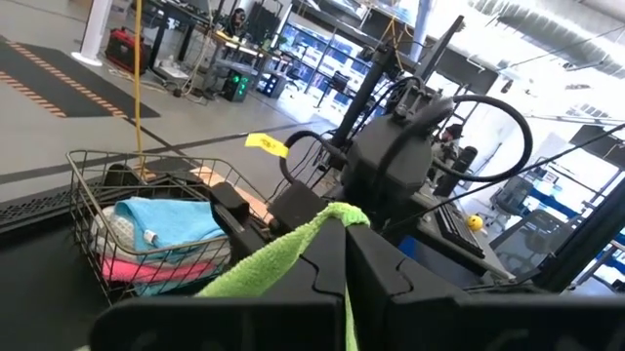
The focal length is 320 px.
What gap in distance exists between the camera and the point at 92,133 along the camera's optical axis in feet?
7.727

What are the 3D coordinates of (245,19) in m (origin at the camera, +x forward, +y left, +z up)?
(4.430, 0.978, 2.253)

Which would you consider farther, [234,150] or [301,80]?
[301,80]

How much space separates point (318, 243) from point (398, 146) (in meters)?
0.186

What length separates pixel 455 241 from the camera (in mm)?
1142

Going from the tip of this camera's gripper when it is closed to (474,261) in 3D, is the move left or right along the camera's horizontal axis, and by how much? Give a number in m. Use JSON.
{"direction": "right", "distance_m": 0.517}

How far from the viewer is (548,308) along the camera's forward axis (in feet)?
0.115

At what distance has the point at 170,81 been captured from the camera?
405.1 cm

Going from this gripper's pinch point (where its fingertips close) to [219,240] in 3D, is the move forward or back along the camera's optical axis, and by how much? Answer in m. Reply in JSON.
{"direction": "forward", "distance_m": 0.344}

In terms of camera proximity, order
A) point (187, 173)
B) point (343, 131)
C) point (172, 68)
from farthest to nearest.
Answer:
point (172, 68) > point (343, 131) > point (187, 173)

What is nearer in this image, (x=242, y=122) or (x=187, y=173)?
(x=187, y=173)

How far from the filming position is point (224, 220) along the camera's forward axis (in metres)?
0.293

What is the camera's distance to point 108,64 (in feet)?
12.227

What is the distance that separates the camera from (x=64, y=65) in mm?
3139

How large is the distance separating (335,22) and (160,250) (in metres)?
5.448

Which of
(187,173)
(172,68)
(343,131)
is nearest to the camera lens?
(187,173)

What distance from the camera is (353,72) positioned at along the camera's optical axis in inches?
204.91

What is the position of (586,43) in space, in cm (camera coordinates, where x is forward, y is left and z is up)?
(340.4, -295.2, 147.3)

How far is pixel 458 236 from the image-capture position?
3.807 feet

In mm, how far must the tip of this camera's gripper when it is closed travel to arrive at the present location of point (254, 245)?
171

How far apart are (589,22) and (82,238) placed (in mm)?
4620

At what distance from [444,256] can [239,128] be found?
3319 millimetres

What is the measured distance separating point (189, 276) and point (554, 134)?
5.561m

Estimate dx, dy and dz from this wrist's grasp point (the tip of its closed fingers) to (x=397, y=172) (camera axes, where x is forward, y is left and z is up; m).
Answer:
(0.146, -0.057, 0.024)

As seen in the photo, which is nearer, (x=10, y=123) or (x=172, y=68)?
(x=10, y=123)

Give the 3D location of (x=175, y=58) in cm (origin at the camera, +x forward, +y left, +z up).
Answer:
(428.3, 190.5, 164.7)

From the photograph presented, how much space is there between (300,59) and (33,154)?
165.57 inches
